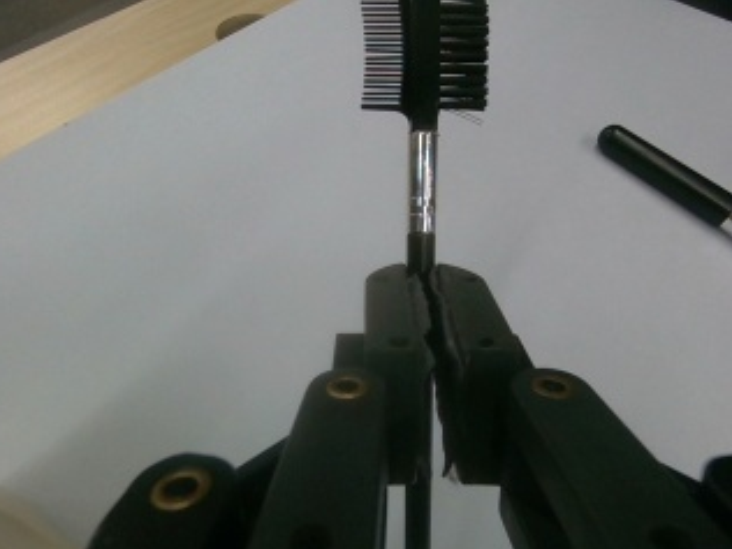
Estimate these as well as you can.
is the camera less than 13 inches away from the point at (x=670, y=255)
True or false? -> True
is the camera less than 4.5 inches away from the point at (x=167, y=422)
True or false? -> False
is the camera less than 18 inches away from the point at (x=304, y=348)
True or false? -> True
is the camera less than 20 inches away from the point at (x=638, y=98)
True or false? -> True
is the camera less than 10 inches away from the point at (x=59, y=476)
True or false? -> True
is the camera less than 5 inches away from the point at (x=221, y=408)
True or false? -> False
